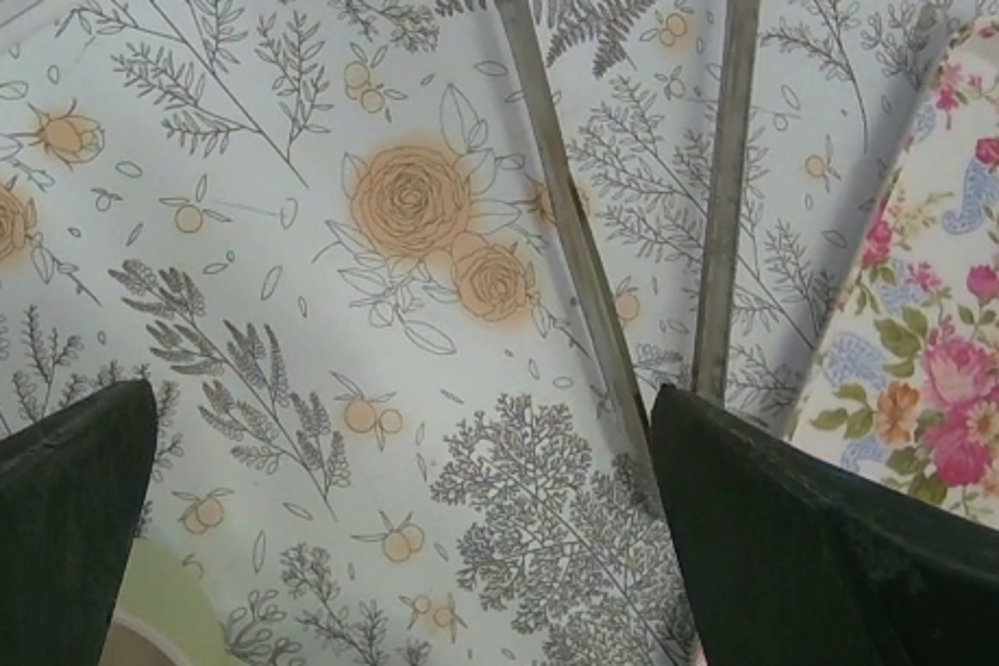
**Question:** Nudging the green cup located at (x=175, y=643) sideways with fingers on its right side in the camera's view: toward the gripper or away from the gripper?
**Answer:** away from the gripper

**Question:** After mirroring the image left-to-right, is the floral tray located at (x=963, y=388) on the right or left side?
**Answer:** left

